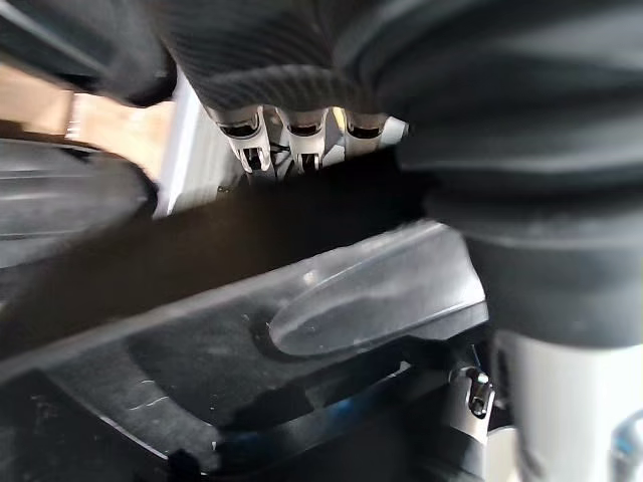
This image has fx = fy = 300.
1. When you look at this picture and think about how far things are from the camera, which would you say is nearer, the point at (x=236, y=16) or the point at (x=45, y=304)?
The point at (x=236, y=16)
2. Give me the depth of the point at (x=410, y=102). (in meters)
0.060 metres
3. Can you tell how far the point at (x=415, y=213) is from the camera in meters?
0.089 metres
